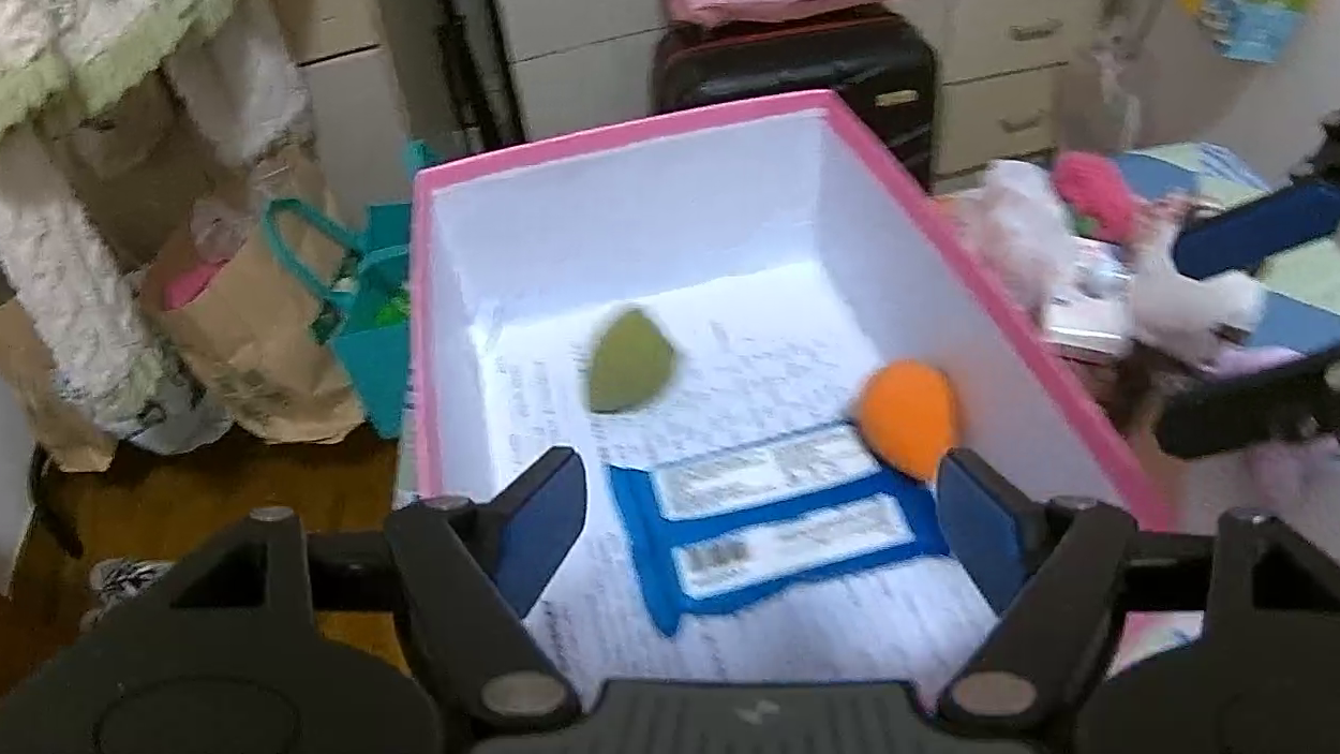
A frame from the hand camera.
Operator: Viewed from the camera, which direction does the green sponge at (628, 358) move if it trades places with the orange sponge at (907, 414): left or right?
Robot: right
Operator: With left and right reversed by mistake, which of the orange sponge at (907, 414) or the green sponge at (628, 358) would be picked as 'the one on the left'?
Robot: the orange sponge
